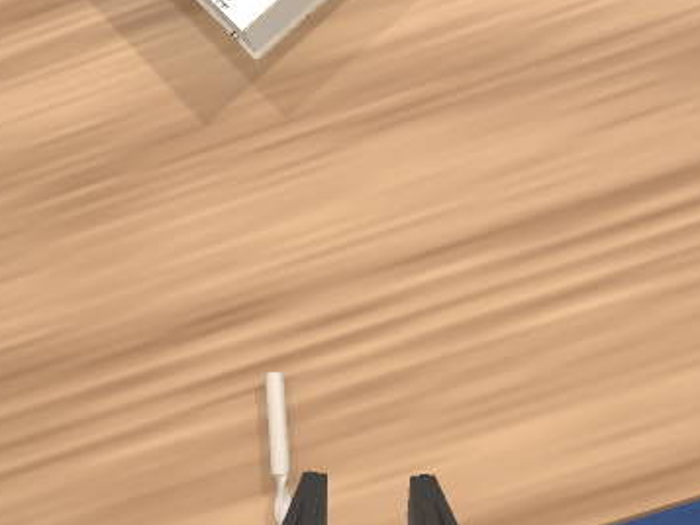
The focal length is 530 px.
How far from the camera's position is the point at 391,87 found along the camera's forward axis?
0.16m

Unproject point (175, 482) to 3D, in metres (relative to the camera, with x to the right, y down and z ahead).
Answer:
(-0.048, 0.061, 0.144)

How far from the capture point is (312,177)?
0.15 meters

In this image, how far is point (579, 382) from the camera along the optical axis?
14.0 centimetres

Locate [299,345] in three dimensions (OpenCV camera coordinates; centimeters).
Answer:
(-1.4, 2.3, 14.8)

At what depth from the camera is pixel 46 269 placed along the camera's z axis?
15.8 centimetres

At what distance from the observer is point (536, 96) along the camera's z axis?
0.504ft

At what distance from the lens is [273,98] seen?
0.527ft

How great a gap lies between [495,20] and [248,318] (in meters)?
0.12

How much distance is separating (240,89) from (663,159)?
12.5 centimetres

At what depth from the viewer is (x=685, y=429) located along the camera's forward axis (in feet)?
0.45

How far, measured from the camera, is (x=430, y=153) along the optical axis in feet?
0.50

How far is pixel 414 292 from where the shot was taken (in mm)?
147

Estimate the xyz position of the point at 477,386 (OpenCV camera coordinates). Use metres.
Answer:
(0.034, 0.034, 0.142)
